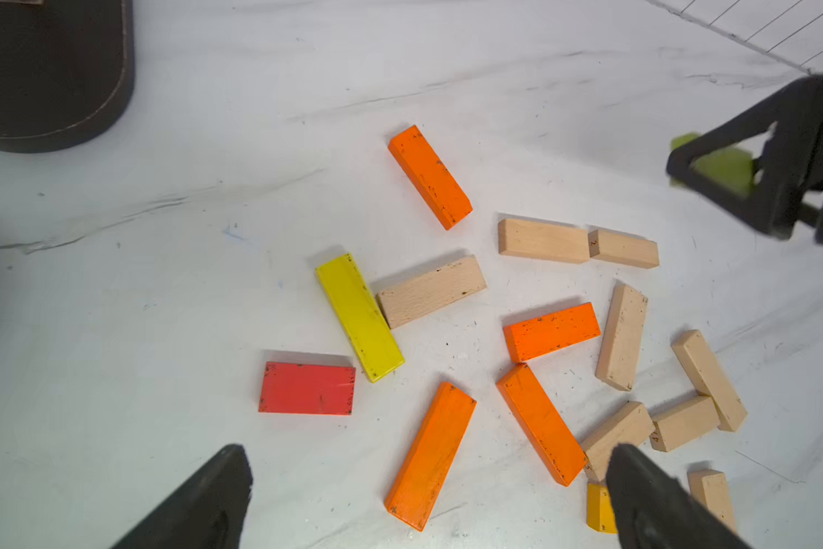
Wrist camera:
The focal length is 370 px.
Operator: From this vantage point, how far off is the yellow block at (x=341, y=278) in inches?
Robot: 10.9 in.
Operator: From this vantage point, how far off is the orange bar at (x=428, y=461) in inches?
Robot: 10.4 in.
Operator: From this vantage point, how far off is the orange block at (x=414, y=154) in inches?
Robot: 12.7 in.
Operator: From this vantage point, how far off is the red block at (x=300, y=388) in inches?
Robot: 9.9 in.
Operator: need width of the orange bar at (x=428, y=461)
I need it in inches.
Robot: 1.2 in.
